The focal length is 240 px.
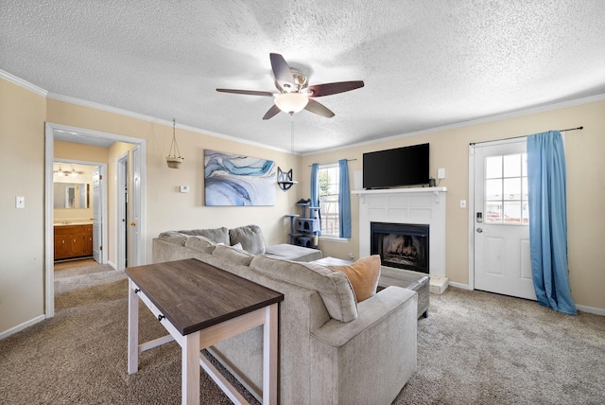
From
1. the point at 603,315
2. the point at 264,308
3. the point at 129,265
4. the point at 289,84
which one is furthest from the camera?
the point at 129,265

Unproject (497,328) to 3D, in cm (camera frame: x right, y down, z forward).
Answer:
(197, 127, 246)

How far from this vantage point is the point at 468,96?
2.79m

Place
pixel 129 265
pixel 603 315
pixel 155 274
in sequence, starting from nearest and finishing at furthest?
pixel 155 274 < pixel 603 315 < pixel 129 265

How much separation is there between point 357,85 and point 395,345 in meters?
1.88

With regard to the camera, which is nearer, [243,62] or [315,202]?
[243,62]

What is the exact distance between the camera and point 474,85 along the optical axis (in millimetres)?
2543

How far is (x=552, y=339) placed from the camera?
89.4 inches

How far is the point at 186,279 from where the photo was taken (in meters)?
1.58

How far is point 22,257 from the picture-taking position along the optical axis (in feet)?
8.00

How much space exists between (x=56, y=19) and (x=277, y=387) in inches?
108

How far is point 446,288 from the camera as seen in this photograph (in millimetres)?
3637

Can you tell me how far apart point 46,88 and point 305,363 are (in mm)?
3665

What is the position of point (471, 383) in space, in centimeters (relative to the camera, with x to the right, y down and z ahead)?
(118, 127, 171)

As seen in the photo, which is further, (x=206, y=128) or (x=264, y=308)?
(x=206, y=128)

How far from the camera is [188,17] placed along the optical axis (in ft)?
5.36

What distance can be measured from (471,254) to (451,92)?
232 cm

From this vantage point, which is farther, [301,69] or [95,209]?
[95,209]

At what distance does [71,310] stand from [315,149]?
462cm

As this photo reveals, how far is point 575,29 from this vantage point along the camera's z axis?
1729mm

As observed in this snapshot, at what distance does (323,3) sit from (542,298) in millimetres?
3955

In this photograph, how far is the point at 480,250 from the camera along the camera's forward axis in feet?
11.6

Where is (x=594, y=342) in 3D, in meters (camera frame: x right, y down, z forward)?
(2.65, 1.27, 2.22)
